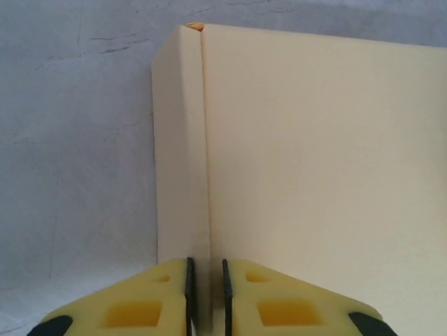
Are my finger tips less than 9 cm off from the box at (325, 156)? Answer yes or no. yes
